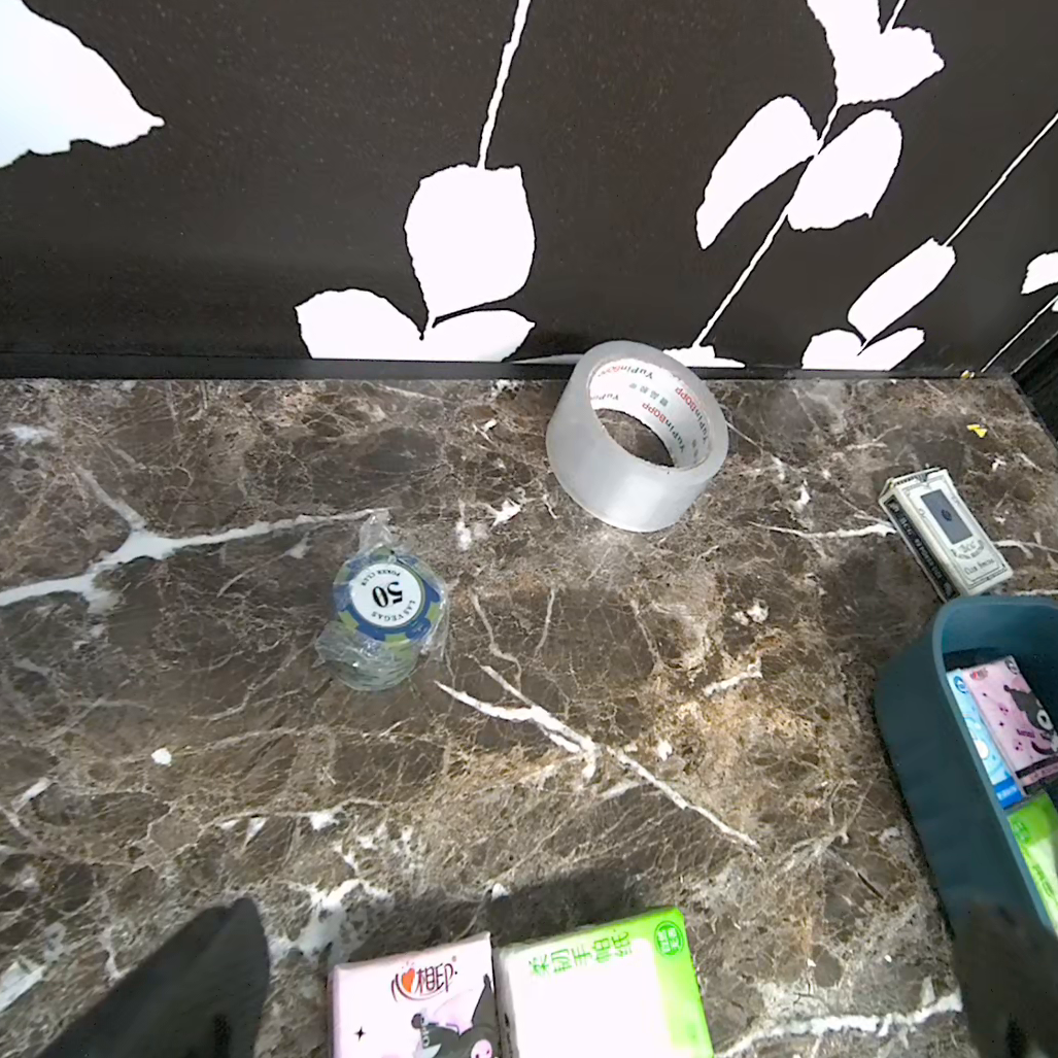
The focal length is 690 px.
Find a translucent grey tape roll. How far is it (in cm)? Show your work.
Location: (632, 380)
Edges: (586, 509), (681, 365)
Span in the image = √((681 − 586)² + (509 − 365)²) = 173 px
Physical span ≈ 10.5 cm
Distance from the camera = focal length × physical span / span in the image = 690 × 10.5 / 173 = 41.9 cm
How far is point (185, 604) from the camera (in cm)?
28.5
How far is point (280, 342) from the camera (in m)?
0.384
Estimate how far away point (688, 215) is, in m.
0.420
